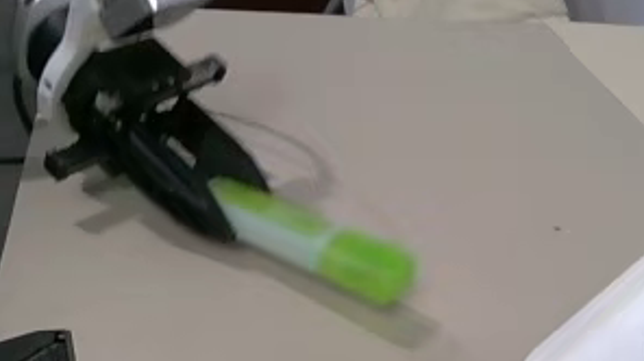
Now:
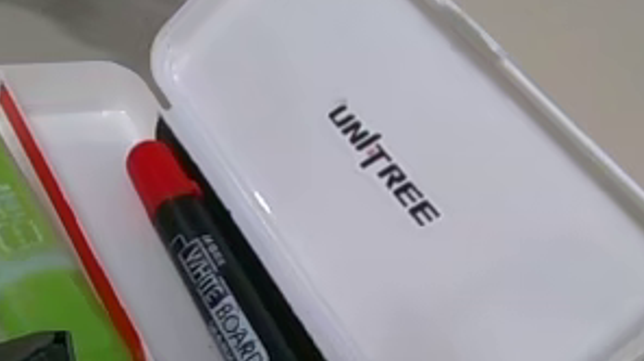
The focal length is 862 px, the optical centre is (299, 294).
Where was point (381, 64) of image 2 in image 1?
out of view
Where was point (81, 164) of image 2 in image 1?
out of view
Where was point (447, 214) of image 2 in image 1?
out of view
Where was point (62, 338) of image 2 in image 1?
on the gripper
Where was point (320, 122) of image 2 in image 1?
out of view
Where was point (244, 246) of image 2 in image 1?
out of view
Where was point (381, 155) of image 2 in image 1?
out of view
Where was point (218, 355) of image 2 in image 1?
out of view
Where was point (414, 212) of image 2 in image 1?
out of view
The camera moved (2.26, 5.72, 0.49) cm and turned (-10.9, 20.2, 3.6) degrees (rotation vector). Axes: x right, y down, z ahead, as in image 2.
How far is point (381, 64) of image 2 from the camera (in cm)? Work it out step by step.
Match in image 1: out of view, so can't triangulate
Estimated depth ~ 27.8 cm
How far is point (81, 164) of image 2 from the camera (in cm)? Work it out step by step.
Match in image 1: out of view, so can't triangulate
Estimated depth ~ 30.1 cm
